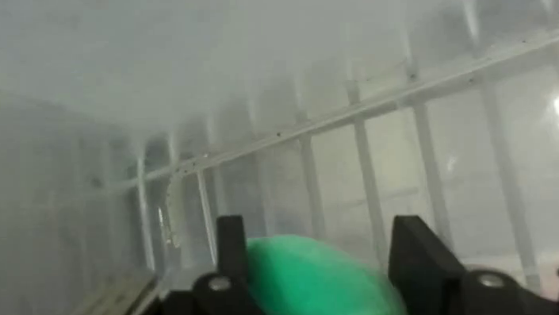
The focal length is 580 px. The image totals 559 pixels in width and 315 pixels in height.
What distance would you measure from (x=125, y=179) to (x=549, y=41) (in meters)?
0.159

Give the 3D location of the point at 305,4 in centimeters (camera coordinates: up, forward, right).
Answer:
(4.3, 16.8, 0.7)

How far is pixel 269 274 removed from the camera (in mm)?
148

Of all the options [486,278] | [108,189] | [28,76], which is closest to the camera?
[486,278]

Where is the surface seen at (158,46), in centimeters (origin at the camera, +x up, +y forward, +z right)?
(3.3, 17.3, -3.6)

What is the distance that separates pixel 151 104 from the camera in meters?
0.208

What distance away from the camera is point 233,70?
195 millimetres

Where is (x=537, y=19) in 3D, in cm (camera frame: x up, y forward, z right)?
(3.8, 17.3, 7.2)

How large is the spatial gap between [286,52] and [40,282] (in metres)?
0.113

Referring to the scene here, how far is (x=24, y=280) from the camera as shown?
0.184 meters

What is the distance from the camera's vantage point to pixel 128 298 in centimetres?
11.6

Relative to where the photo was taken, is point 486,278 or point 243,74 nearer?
point 486,278

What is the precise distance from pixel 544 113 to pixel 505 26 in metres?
0.028

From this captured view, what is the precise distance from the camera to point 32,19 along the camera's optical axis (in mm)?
149

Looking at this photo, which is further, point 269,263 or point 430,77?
point 430,77

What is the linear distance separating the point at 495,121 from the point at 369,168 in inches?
1.59

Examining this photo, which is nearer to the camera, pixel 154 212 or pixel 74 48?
pixel 74 48

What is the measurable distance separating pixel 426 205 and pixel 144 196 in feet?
0.386

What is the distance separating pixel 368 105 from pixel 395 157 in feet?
0.064

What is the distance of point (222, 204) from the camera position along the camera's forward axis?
0.226 meters

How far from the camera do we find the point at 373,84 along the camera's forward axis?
198 millimetres

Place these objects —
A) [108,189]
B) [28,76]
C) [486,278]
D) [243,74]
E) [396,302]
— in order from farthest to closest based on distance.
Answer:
[108,189] → [243,74] → [28,76] → [396,302] → [486,278]

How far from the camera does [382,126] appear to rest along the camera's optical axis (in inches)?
7.68
